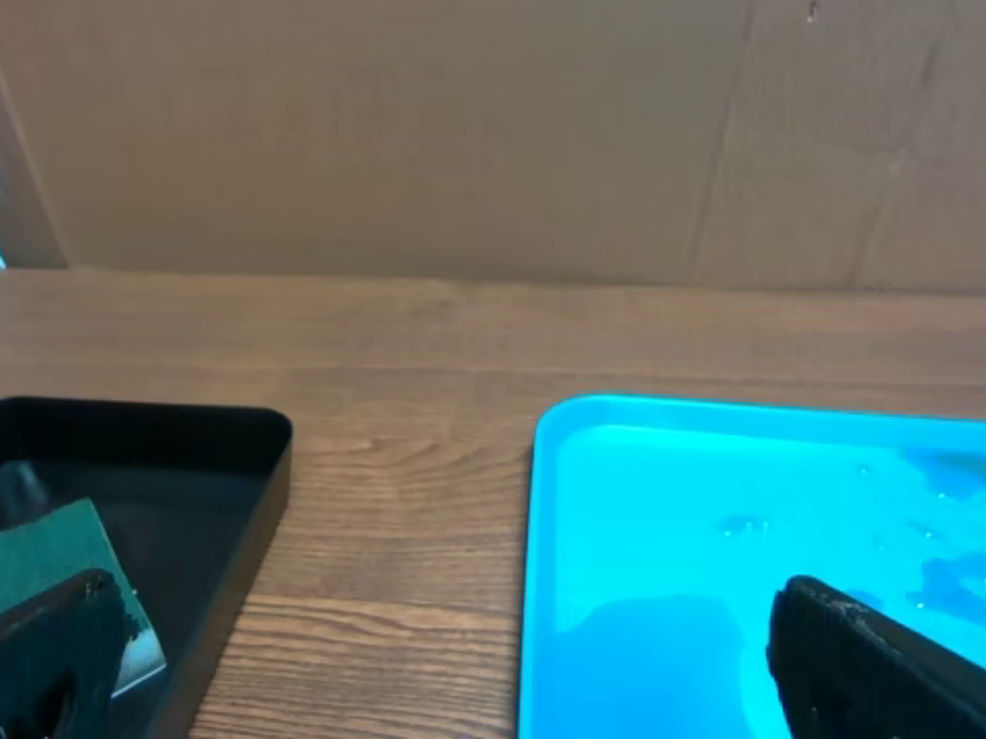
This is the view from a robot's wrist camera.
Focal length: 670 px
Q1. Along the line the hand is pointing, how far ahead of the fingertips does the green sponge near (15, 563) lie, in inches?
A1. 6 inches

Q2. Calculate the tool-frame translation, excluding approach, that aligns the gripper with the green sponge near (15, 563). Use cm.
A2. left by 18 centimeters / down by 12 centimeters

